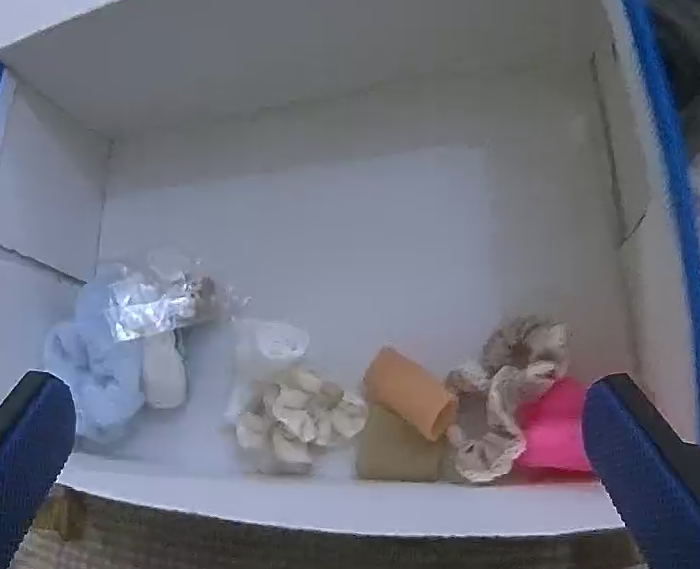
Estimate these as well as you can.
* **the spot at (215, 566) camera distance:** 28 centimetres
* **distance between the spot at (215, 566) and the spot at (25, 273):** 20 centimetres
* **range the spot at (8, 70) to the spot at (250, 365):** 23 centimetres
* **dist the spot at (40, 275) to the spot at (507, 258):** 27 centimetres
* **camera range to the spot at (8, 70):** 31 centimetres
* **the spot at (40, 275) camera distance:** 34 centimetres
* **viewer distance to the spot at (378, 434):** 28 centimetres
